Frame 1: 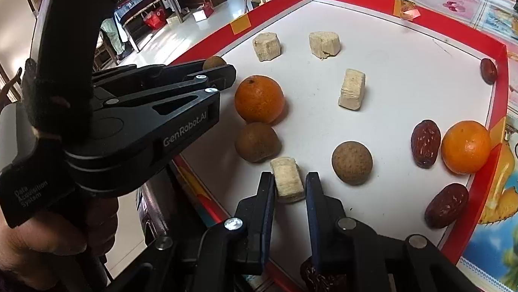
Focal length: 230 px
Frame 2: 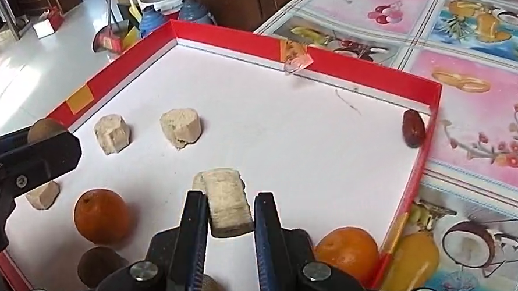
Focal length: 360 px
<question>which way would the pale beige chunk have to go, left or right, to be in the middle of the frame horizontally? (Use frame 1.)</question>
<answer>left</answer>
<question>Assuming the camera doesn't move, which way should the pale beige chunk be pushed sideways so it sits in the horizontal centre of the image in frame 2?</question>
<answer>right</answer>
